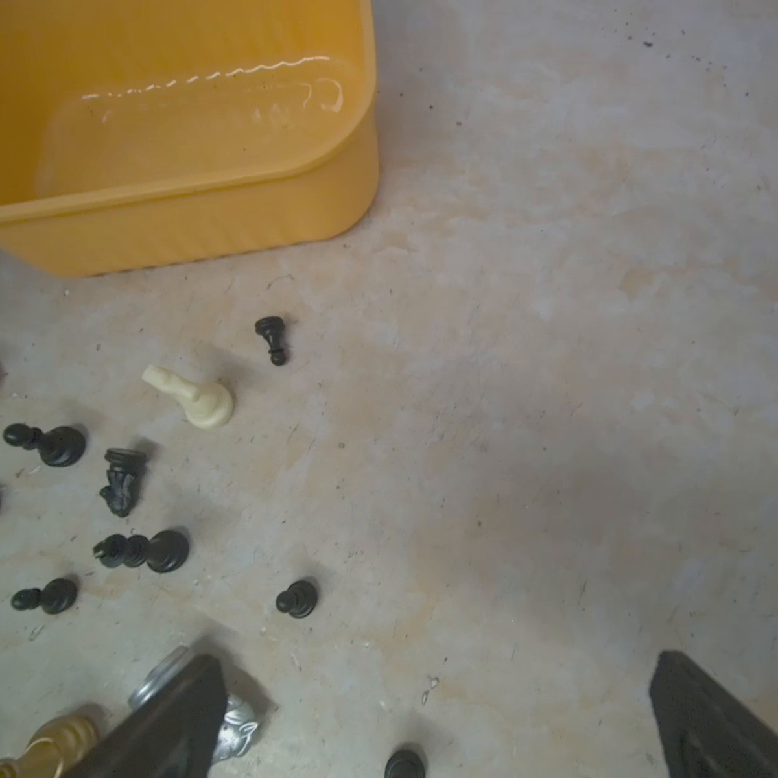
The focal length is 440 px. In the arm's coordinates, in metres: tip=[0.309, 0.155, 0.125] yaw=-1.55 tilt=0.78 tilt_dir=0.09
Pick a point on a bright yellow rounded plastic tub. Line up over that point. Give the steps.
Bright yellow rounded plastic tub: pixel (117, 133)
Going straight down, the gripper lands at: (461, 603)
Gap right in the picture ≈ -0.225 m
Gap up in the picture ≈ 0.268 m
Picture right, in the arm's axes = (cos(yaw), sin(yaw)) = (cos(-1.55), sin(-1.55)) = (0.021, -1.000)
Picture up, in the arm's axes = (-sin(yaw), cos(yaw)) = (1.000, 0.021)
Move = gap right × picture right + gap up × picture up = -0.225 × (0.021, -1.000) + 0.268 × (1.000, 0.021) = (0.263, 0.231) m
New position = tip + move = (0.309, 0.155) + (0.263, 0.231) = (0.572, 0.386) m
Distance to move = √(0.263² + 0.231²) = 0.350 m
Lined up already (within 0.02 m)? 0.350 ≥ 0.02, so no
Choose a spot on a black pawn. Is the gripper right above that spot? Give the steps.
Black pawn: pixel (61, 444)
Going straight down, the gripper lands at: (461, 603)
Gap right in the picture ≈ -0.210 m
Gap up in the picture ≈ 0.070 m
Picture right, in the arm's axes = (cos(yaw), sin(yaw)) = (cos(-1.55), sin(-1.55)) = (0.021, -1.000)
Picture up, in the arm's axes = (-sin(yaw), cos(yaw)) = (1.000, 0.021)
Move = gap right × picture right + gap up × picture up = -0.210 × (0.021, -1.000) + 0.070 × (1.000, 0.021) = (0.066, 0.211) m
New position = tip + move = (0.309, 0.155) + (0.066, 0.211) = (0.375, 0.366) m
Distance to move = √(0.066² + 0.211²) = 0.221 m
Lined up (within 0.02 m)? 0.221 ≥ 0.02, so no
